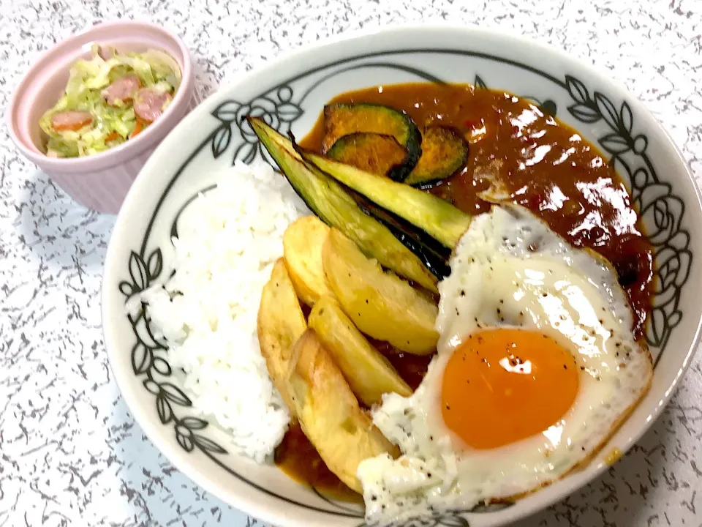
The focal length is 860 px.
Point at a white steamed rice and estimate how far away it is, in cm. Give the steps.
Location: (227, 302)
Endpoints: (235, 164), (235, 447)
Span in the image = 447 - 164 = 283 px
Real span ≈ 11.1 cm
Depth = focal length × real span / span in the image = 860 × 11.1 / 283 = 33.7 cm
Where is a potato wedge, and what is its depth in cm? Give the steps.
Location: (333, 413)
Endpoints: (297, 341), (362, 492)
Span in the image = √((362 - 297)² + (492 - 341)²) = 164 px
Real span ≈ 5.4 cm
Depth = focal length × real span / span in the image = 860 × 5.4 / 164 = 28.3 cm
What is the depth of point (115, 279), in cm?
31.4
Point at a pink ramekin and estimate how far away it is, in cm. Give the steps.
Location: (116, 161)
Endpoints: (55, 181), (150, 25)
Span in the image = √((150 - 55)² + (181 - 25)²) = 183 px
Real span ≈ 7.8 cm
Depth = focal length × real span / span in the image = 860 × 7.8 / 183 = 36.7 cm
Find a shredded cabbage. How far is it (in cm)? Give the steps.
Location: (95, 103)
Endpoints: (47, 148), (167, 53)
Span in the image = √((167 - 47)² + (148 - 53)²) = 153 px
Real span ≈ 6.6 cm
Depth = focal length × real span / span in the image = 860 × 6.6 / 153 = 37.1 cm
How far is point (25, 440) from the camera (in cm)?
33.0
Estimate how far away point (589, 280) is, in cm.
30.5
